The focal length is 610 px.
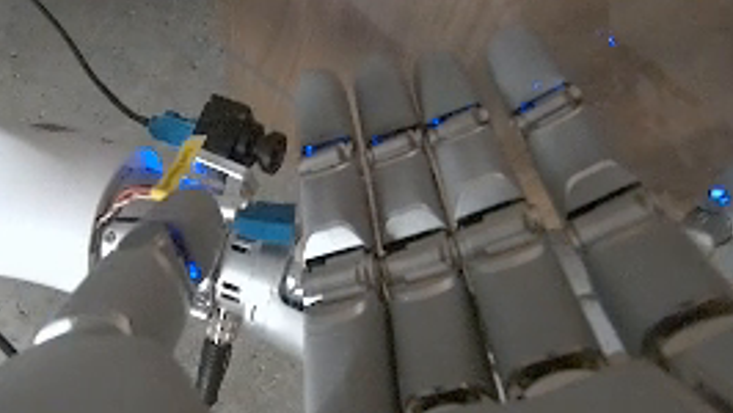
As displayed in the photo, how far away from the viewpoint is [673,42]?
259 millimetres

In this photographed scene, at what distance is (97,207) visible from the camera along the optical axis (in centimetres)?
24.7

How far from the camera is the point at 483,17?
30.9 cm

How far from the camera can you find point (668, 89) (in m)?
0.28

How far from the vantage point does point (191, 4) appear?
797mm

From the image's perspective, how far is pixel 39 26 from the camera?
2.518 feet

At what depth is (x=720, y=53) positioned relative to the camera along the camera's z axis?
9.89 inches
